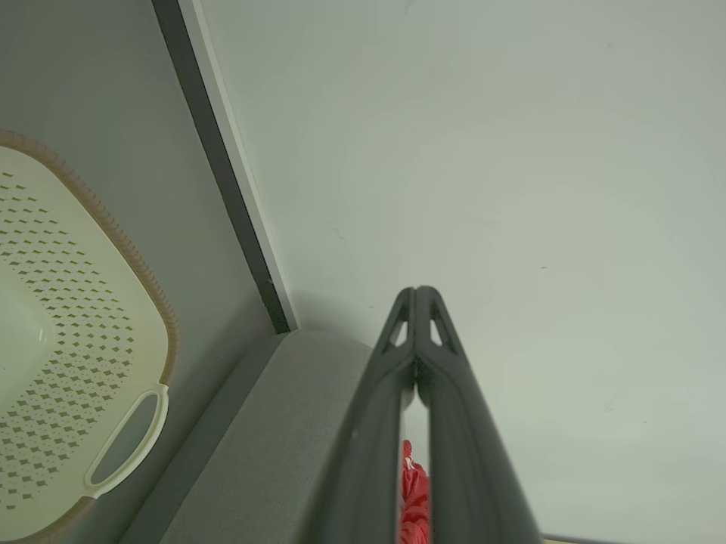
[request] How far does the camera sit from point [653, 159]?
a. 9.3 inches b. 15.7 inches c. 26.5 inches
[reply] b
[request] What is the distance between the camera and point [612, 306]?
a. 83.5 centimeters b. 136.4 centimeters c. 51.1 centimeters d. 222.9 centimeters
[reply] c
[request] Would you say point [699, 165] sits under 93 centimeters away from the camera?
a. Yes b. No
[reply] a
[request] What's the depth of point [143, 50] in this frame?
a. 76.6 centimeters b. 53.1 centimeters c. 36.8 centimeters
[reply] b
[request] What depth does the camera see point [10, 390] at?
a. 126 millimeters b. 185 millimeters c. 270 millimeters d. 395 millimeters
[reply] d
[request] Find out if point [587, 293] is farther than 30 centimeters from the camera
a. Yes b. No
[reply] a
